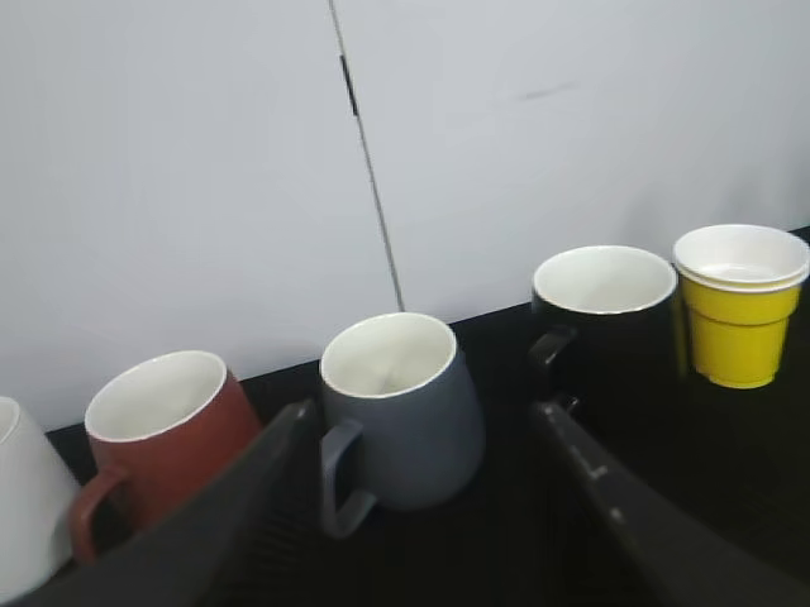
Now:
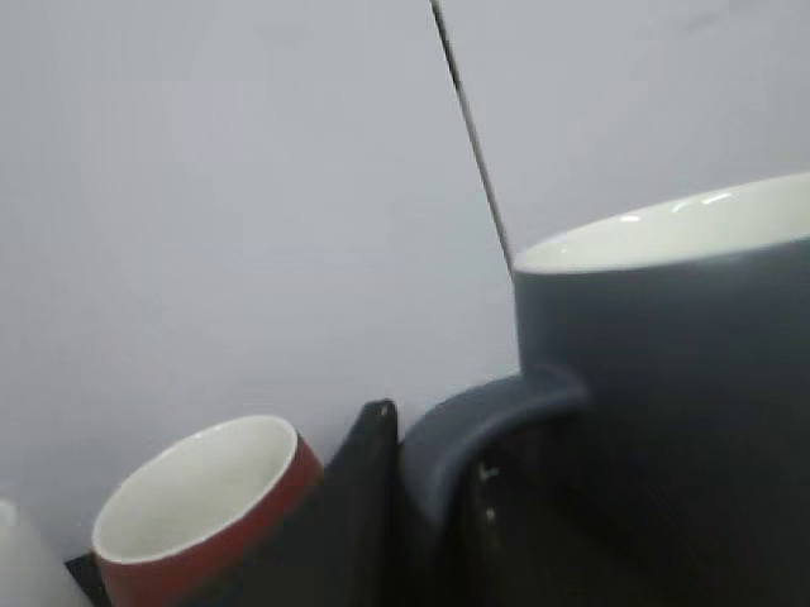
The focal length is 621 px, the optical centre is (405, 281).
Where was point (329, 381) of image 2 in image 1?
[254, 315]
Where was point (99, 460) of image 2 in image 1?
[63, 364]
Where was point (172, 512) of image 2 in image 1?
[137, 411]
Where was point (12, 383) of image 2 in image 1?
out of view
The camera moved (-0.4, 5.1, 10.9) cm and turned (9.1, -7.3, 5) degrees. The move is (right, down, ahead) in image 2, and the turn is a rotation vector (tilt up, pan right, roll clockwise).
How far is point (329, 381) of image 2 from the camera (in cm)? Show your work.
Match in image 1: (254, 315)
Lens distortion: small
Without the rotation = (254, 315) rotated by (-9.1, 7.3, -5) degrees = (341, 423)
Parallax in y = 423 - 381 = 42 px
Pixels from centre = 423 - 281 = 142 px
Depth = (focal length × move down - pixels from centre × move ahead) / parallax = (621 × 5.1 - 142 × 10.9) / 42 = (3167.1 - 1547.8) / 42 = 1619.3 / 42 = 38.6 cm
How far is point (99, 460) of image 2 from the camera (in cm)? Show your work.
Match in image 1: (63, 364)
Lens distortion: small
Without the rotation = (63, 364) rotated by (-9.1, 7.3, -5) degrees = (162, 485)
Parallax in x = 162 - 99 = 63 px
Pixels from centre = 162 - 405 = -243 px
Depth = (focal length × move right - pixels from centre × move ahead) / parallax = (621 × (-0.4) - (-243) × 10.9) / 63 = (-248.4 - (-2648.7)) / 63 = 2400.3 / 63 = 38.1 cm
